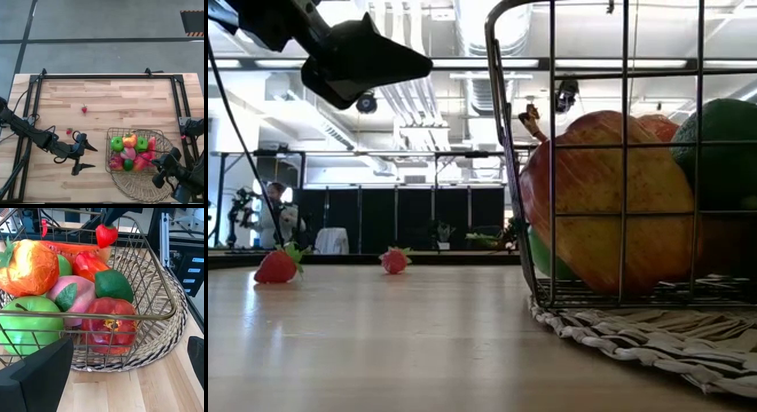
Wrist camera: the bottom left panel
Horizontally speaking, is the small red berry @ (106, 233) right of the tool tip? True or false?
False.
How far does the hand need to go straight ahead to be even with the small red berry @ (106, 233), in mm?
Roughly 248 millimeters.
